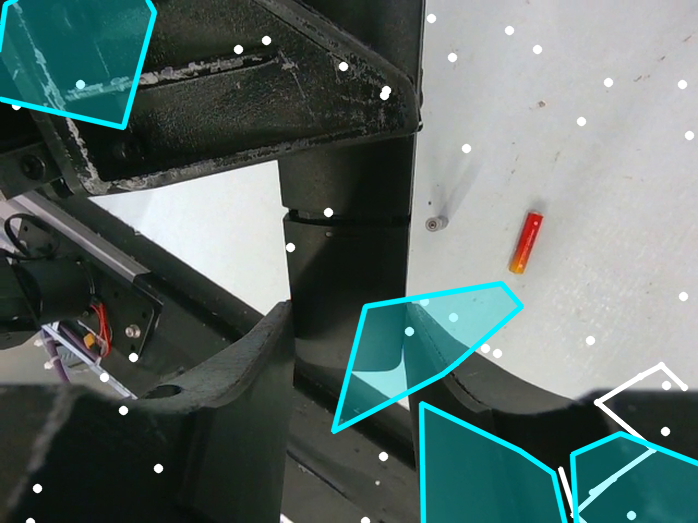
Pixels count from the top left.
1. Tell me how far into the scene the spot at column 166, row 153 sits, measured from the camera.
about 10.5 cm
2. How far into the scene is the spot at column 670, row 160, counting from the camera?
about 26.5 cm
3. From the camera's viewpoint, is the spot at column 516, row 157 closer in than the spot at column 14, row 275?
yes
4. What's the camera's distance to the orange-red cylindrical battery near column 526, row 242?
about 29.2 cm
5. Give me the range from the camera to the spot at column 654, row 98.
about 26.3 cm
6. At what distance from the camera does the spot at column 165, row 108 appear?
about 10.2 cm
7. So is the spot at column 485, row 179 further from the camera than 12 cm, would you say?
yes
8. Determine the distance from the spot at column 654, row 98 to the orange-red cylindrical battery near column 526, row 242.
about 11.7 cm
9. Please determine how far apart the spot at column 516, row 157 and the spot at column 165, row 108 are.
about 25.3 cm
